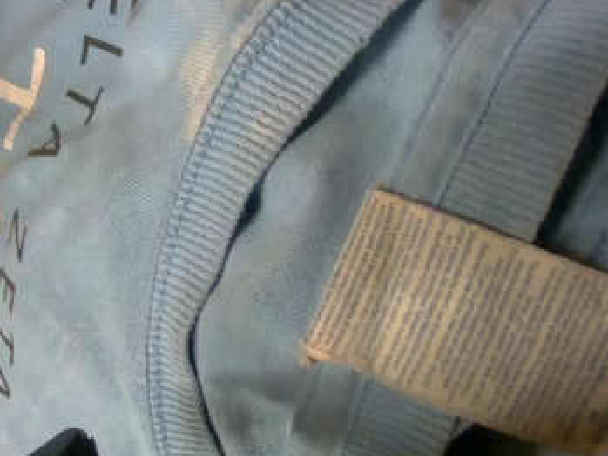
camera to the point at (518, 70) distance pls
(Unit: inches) About 3 inches.
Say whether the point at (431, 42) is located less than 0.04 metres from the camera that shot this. No.
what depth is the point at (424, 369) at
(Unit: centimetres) About 9 centimetres.
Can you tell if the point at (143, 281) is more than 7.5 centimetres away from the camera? Yes.
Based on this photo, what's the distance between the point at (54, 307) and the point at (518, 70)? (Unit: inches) About 5 inches.
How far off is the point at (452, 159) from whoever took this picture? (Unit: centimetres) About 9 centimetres.
